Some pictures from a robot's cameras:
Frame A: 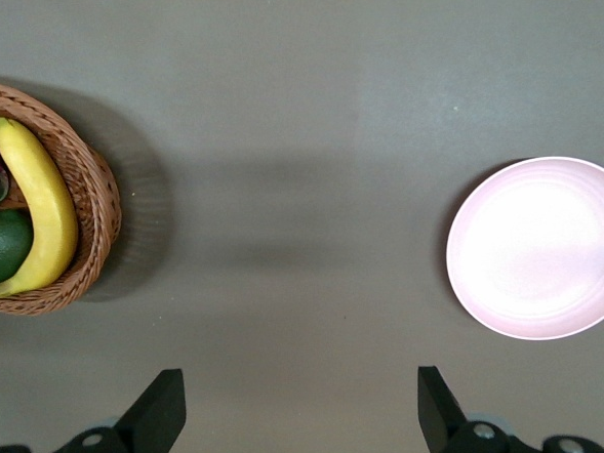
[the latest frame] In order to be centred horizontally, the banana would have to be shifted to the right.
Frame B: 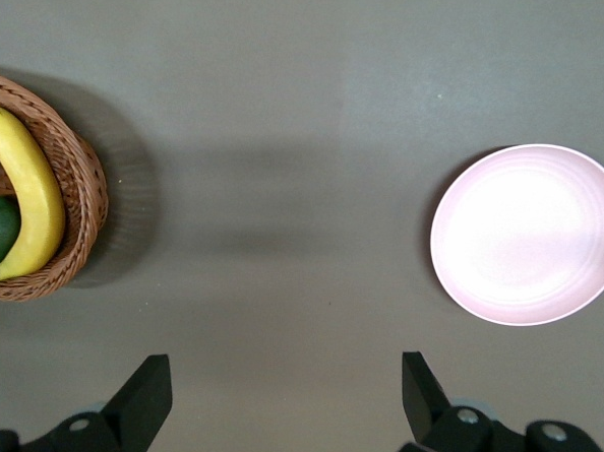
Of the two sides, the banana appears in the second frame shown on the left.
